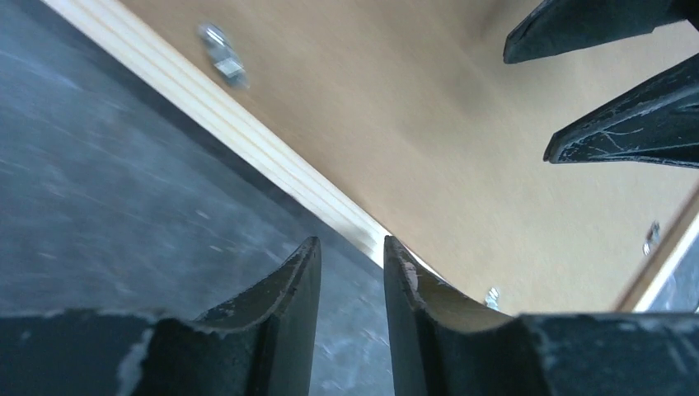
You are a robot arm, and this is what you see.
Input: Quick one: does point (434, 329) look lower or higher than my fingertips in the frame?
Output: Lower.
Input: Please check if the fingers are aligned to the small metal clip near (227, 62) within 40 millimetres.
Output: No.
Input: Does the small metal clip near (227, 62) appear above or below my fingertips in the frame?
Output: Above.
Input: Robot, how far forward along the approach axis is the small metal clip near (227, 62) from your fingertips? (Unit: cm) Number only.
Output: 4.2
